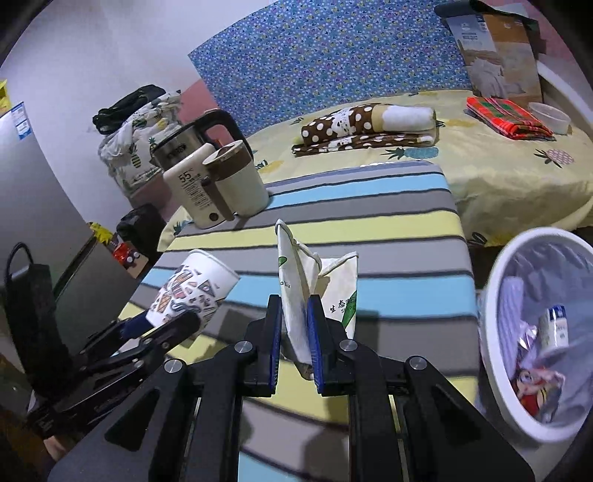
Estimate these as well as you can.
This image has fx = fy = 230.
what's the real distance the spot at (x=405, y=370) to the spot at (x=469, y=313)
~151 mm
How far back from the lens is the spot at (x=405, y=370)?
It's about 63 mm away.
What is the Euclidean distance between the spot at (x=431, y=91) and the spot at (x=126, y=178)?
The distance is about 1804 mm.
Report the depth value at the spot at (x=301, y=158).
Estimated at 760 mm.
